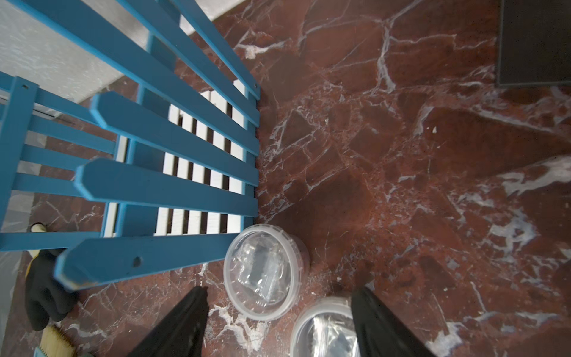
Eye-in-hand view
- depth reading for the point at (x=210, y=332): 23.9 cm
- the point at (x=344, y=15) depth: 25.0 cm
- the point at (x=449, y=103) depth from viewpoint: 18.7 cm
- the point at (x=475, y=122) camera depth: 17.6 cm
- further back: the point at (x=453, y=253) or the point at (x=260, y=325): the point at (x=260, y=325)
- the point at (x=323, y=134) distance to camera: 23.1 cm
